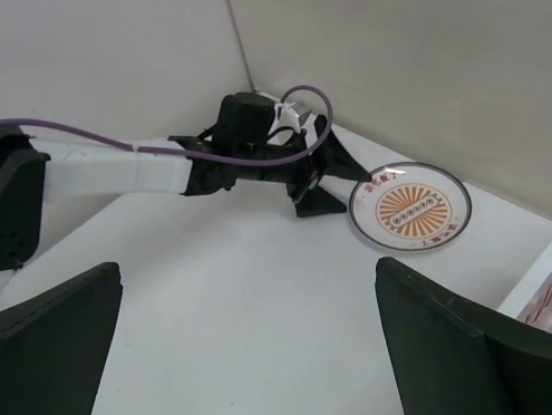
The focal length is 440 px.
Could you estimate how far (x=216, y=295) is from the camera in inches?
25.65

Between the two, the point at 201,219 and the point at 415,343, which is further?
the point at 201,219

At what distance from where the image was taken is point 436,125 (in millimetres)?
677

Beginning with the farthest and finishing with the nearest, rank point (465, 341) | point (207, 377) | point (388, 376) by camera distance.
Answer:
point (207, 377)
point (388, 376)
point (465, 341)

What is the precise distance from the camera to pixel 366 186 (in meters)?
0.721

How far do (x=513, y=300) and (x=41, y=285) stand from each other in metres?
0.698

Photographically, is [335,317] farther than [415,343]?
Yes

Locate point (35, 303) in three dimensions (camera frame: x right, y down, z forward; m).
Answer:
(-0.057, 0.023, 0.102)

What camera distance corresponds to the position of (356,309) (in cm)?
59.5

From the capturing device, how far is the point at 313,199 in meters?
0.695

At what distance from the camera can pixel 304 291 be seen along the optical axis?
628mm

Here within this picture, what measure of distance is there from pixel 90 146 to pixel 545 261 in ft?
1.567

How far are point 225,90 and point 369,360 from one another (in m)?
0.666

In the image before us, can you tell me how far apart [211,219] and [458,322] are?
2.232 feet

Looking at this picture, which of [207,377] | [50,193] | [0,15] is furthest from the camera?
[0,15]

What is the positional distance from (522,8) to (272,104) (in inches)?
11.74

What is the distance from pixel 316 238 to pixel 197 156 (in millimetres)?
242

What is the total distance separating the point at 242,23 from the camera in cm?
87.4

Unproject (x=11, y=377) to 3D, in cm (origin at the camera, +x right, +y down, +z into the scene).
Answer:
(-5.1, 3.3, 8.3)

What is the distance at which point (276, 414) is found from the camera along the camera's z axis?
526 millimetres

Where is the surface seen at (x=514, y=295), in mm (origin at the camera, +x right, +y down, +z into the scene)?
(224, 82, 416)

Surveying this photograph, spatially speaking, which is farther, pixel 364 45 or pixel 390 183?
pixel 390 183

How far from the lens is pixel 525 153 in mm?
594
